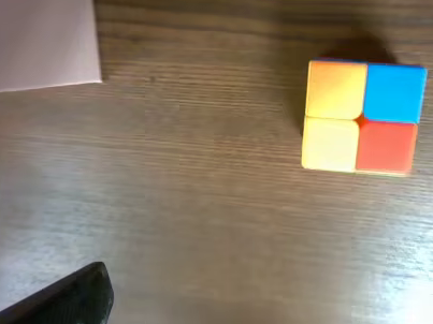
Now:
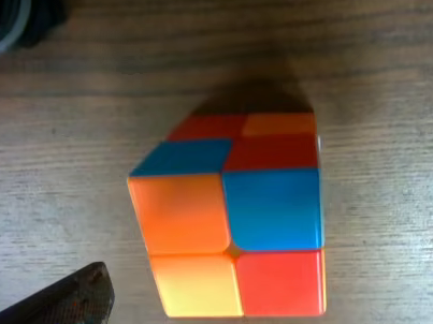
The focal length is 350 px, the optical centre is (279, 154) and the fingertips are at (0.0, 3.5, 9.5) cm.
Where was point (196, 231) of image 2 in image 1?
[342, 102]
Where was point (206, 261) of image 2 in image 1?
[343, 125]
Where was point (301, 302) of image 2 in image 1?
[395, 161]
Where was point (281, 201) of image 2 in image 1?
[399, 87]
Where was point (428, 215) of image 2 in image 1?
out of view
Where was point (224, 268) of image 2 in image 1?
[352, 132]
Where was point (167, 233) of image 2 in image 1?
[323, 102]
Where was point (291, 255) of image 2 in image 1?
[397, 126]
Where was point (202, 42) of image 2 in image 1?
[335, 9]
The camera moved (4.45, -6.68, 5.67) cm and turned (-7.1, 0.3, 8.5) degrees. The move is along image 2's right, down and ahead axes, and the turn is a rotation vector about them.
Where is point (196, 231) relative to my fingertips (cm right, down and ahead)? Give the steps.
Match in image 1: (342, 102)
Lens distortion: small
Without the rotation = (342, 102) rotated by (7.1, -0.3, -8.5) degrees = (330, 48)
Parallax in y = 48 - 231 = -183 px
Pixels from centre = 48 - 154 = -106 px
Depth = (focal length * move down - pixels from centre * move ahead) / parallax = (350 * (-6.68) - (-106) * 5.67) / (-183) = (-2338 - (-601.02)) / (-183) = -1736.98 / (-183) = 9.5 cm
Right of the camera = (x - centre x) * depth / focal length = (196 - 279) * 9.5 / 350 = -2.3 cm
Down from the camera = (y - centre y) * depth / focal length = (231 - 154) * 9.5 / 350 = 2.1 cm
Offset = (right, down, depth) - fingertips = (-2.3, 2.1, 9.5) - (0.0, 3.5, 9.5) = (-2.3, -1.4, 0.0) cm
Would the fingertips close on that exact spot? maybe
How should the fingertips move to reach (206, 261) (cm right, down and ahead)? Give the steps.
Match in image 1: (343, 125)
Lens distortion: small
Without the rotation = (343, 125) rotated by (7.1, -0.3, -8.5) degrees = (334, 72)
Parallax in y = 72 - 261 = -189 px
Pixels from centre = 72 - 154 = -82 px
Depth = (focal length * move down - pixels from centre * move ahead) / parallax = (350 * (-6.68) - (-82) * 5.67) / (-189) = (-2338 - (-464.94)) / (-189) = -1873.06 / (-189) = 9.9 cm
Right of the camera = (x - centre x) * depth / focal length = (206 - 279) * 9.9 / 350 = -2.1 cm
Down from the camera = (y - centre y) * depth / focal length = (261 - 154) * 9.9 / 350 = 3.0 cm
Offset = (right, down, depth) - fingertips = (-2.1, 3.0, 9.9) - (0.0, 3.5, 9.5) = (-2.1, -0.5, 0.4) cm
Would the fingertips close on that exact spot? maybe
